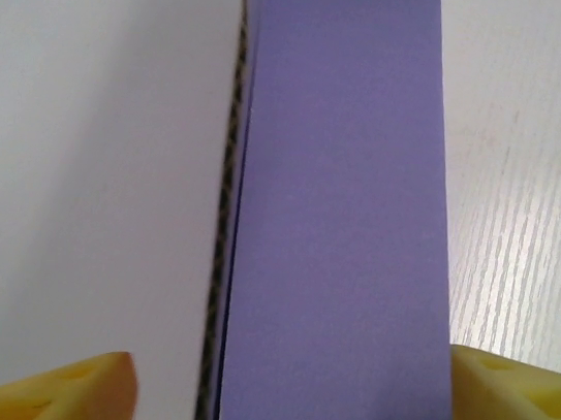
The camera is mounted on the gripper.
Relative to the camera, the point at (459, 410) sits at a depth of 8.1 cm.
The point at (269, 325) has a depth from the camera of 8.0 cm.
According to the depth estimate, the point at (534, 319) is 17.4 cm from the camera.
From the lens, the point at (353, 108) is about 9.4 cm away.
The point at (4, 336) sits 16.8 cm from the camera.
